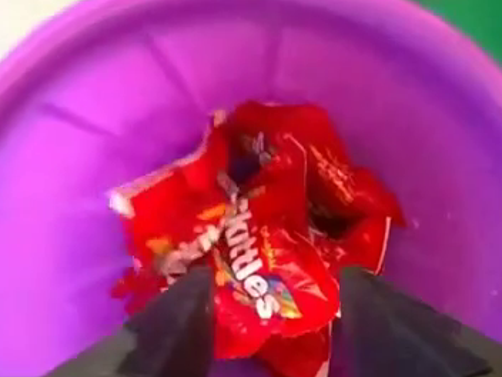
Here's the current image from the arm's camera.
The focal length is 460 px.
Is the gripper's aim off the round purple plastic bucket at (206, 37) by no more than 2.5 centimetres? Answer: no
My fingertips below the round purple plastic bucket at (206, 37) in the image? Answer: yes
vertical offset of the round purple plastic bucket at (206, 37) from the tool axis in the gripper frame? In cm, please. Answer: 5.6 centimetres up
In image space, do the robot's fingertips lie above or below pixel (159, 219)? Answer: below
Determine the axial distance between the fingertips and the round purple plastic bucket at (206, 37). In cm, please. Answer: roughly 3.2 centimetres
